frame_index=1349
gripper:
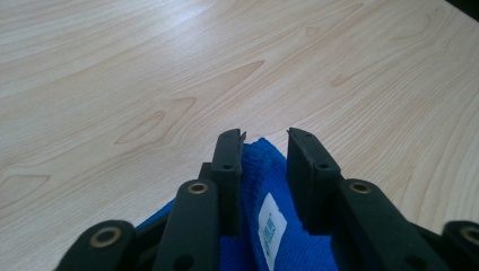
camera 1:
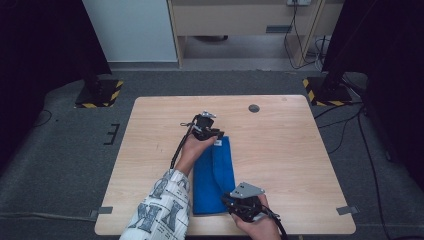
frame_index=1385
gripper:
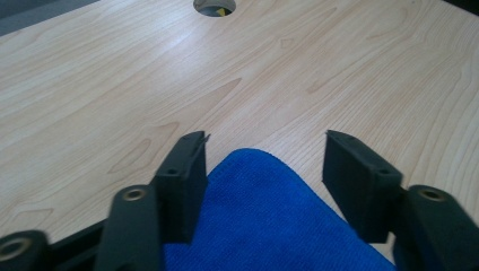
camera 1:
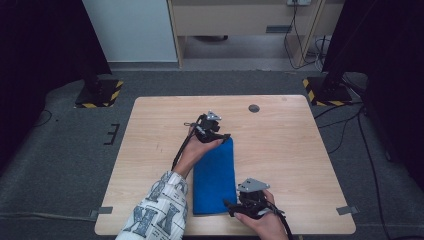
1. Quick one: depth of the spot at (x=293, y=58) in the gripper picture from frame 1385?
9.7 inches.
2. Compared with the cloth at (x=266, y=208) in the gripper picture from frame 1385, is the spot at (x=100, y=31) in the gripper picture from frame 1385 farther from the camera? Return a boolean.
True
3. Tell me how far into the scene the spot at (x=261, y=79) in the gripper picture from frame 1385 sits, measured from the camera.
9.0 inches.
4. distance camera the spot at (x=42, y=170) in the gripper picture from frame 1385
6.6 inches.
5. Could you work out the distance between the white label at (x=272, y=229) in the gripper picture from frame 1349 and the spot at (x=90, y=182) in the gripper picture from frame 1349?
4.2 inches.
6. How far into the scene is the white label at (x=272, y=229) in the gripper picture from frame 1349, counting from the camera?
5.2 inches.
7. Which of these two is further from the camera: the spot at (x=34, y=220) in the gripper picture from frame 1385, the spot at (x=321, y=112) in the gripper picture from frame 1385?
The spot at (x=321, y=112) in the gripper picture from frame 1385.
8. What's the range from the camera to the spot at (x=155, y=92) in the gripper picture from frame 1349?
6.9 inches.
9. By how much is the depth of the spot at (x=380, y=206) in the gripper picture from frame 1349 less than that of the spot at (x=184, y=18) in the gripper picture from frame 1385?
8.0 inches.
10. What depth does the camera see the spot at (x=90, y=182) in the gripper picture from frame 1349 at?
5.4 inches.
